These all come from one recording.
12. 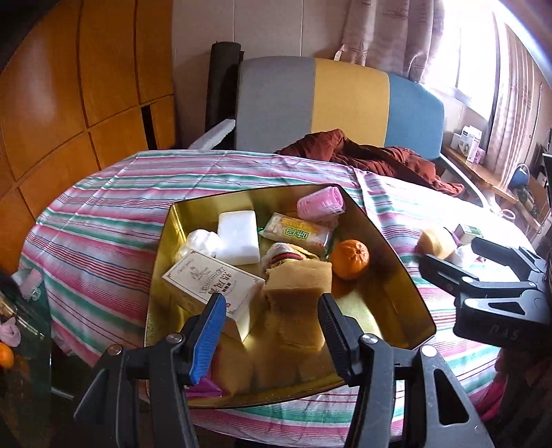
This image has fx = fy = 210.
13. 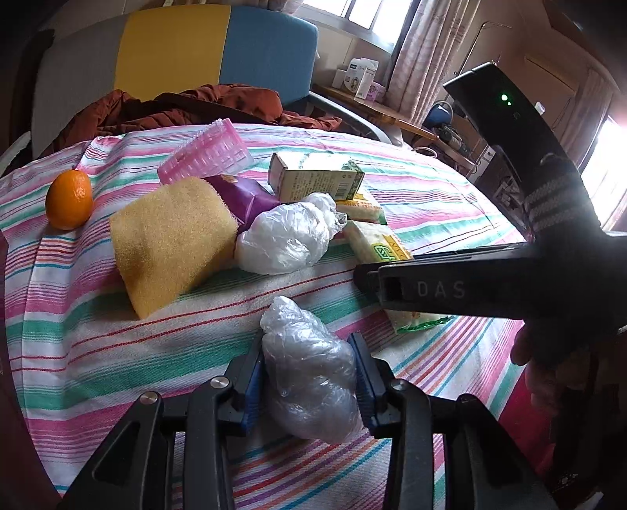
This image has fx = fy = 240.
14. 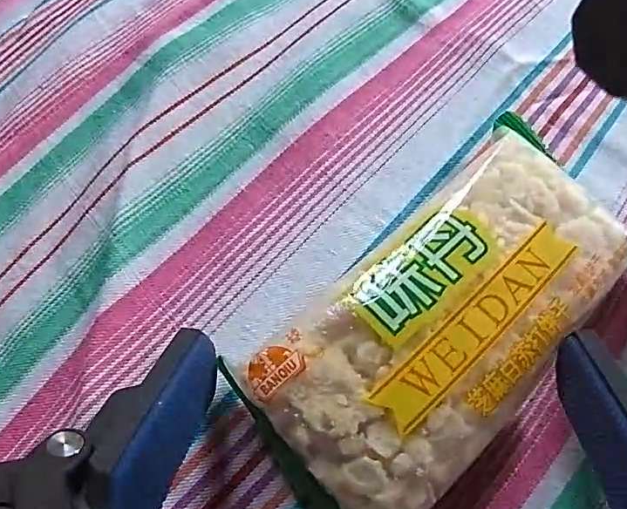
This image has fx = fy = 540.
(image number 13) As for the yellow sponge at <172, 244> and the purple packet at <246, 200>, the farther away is the purple packet.
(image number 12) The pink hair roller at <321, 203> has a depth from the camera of 0.289 m.
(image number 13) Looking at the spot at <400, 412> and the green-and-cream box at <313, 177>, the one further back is the green-and-cream box at <313, 177>.
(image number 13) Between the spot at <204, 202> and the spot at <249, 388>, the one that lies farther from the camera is the spot at <204, 202>.
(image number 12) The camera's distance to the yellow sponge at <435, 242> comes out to 0.266 m.
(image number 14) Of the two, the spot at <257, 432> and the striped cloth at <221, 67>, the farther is the striped cloth at <221, 67>.
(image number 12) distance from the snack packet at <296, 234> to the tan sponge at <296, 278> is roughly 0.132 m
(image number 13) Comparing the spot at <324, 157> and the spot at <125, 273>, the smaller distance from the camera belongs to the spot at <125, 273>.
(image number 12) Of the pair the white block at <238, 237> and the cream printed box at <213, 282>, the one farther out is the white block.
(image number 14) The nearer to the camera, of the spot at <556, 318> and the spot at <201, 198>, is the spot at <556, 318>.
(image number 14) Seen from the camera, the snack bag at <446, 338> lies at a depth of 0.110 m.
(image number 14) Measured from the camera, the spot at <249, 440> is 0.123 m away.
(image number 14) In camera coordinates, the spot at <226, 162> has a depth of 0.156 m.
